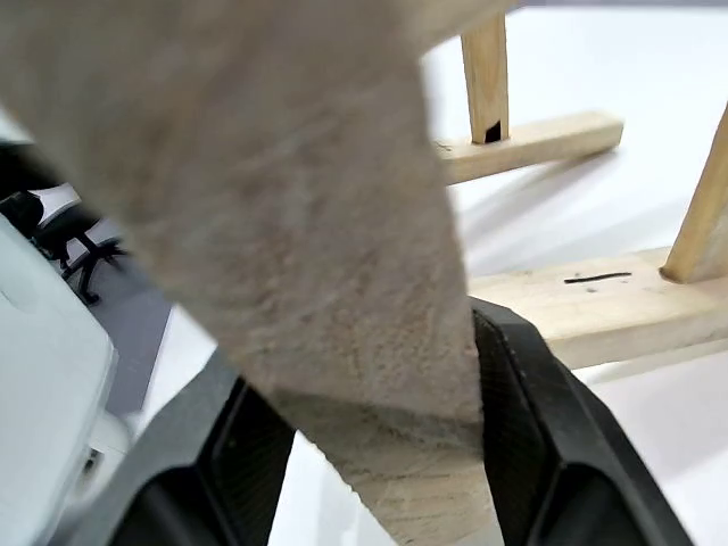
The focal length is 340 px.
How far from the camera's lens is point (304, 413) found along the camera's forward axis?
0.199ft

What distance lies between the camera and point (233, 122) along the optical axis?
38 millimetres

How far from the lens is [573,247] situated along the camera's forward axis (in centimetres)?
19.1

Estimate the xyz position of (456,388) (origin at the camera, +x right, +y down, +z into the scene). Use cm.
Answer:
(1.4, 1.8, 6.2)

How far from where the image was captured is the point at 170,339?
25.0 centimetres

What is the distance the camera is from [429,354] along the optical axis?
0.188 feet

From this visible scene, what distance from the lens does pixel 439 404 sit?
63 millimetres

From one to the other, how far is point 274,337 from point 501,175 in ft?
0.829

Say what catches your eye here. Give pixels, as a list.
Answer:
- board (306,228)

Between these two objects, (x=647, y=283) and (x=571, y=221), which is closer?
(x=647, y=283)

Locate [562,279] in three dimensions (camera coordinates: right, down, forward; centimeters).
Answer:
(8.1, -0.5, 15.1)

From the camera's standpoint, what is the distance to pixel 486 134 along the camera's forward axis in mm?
235

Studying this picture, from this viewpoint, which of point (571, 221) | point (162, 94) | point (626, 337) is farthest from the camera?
point (571, 221)

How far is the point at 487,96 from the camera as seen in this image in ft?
0.724

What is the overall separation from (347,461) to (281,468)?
0.014 meters

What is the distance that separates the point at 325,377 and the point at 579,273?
13.8cm

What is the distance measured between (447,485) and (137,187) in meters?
0.081

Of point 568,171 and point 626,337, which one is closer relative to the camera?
point 626,337
